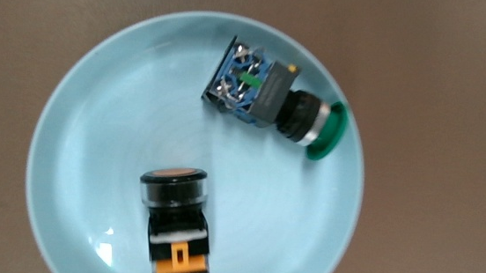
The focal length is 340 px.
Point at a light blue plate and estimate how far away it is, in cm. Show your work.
Pixel: (126, 114)
Edge pixels: (52, 95), (339, 259)
Span in the image = √((339 − 52)² + (259 − 95)²) = 331 px
Actual span ≈ 18.4 cm
Distance = focal length × actual span ÷ span in the image = 340 × 18.4 ÷ 331 = 18.9 cm
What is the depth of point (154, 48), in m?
0.184
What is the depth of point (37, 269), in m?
0.185
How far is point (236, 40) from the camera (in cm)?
19.2
